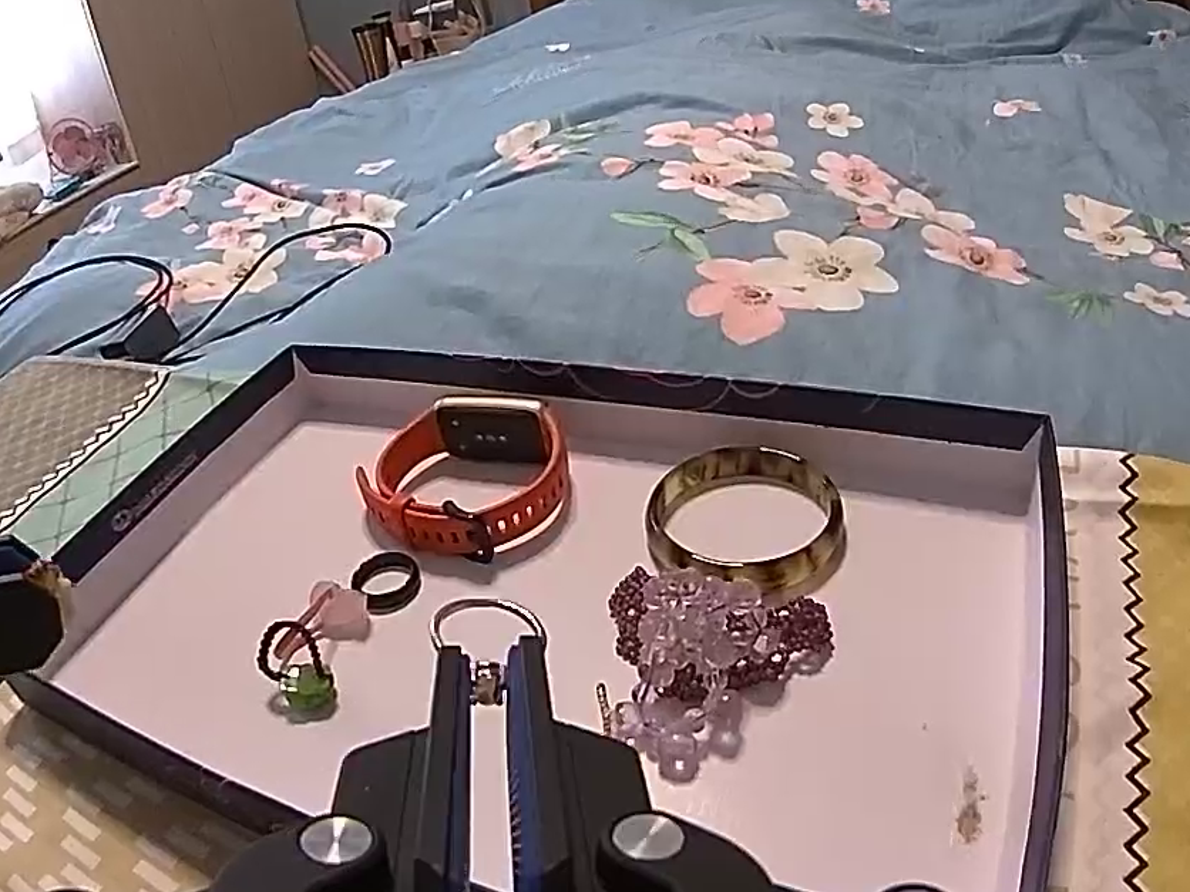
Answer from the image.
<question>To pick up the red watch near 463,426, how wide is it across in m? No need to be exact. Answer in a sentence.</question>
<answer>The red watch near 463,426 has a width of 0.07 m.</answer>
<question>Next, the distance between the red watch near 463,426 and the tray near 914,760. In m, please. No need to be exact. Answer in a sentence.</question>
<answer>The distance separating the red watch near 463,426 and the tray near 914,760 is roughly 0.19 m.</answer>
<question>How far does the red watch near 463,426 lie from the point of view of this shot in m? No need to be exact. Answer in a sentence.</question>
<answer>The red watch near 463,426 has a depth from the camera of 0.32 m.</answer>
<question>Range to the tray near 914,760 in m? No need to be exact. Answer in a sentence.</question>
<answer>Looking through the camera, the tray near 914,760 is about 0.19 m away.</answer>
